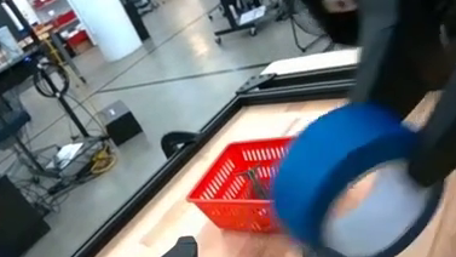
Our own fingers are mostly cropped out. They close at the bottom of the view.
Query: teleop check: sideways distance from claw to the red basket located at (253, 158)?
a. right 3.6 centimetres
b. left 3.6 centimetres
Result: a. right 3.6 centimetres
Query: Must the jaws be moved left so they line up with the roll located at (355, 142)?
a. No
b. Yes
Result: a. No
Query: Is the roll located at (355, 142) higher or lower than the gripper's aim point in the wrist camera, and by what distance?
a. up 2.7 centimetres
b. down 2.7 centimetres
Result: a. up 2.7 centimetres
Query: In the direction the gripper is pointing, how far off is the roll located at (355, 142)?
a. 2.1 centimetres
b. 4.5 centimetres
Result: a. 2.1 centimetres
